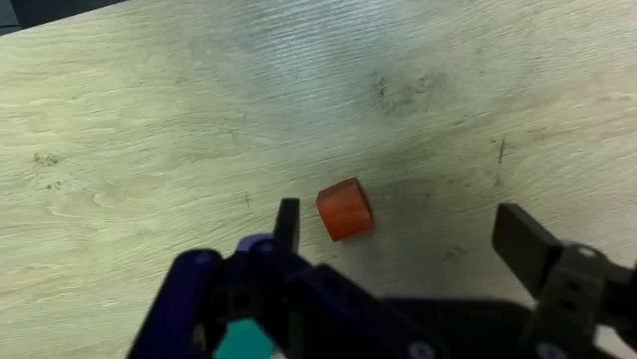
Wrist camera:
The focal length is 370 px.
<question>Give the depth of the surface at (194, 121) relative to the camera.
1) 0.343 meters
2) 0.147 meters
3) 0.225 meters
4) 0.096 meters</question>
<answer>1</answer>
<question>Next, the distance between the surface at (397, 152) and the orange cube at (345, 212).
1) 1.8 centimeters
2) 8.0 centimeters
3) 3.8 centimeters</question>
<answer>2</answer>
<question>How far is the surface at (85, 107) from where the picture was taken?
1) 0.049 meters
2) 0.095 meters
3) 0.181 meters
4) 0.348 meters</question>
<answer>4</answer>
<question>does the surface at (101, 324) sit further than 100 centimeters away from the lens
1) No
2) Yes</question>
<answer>1</answer>
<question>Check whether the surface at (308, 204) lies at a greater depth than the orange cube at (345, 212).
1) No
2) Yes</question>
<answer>2</answer>
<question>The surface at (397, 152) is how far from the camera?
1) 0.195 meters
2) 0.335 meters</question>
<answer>2</answer>
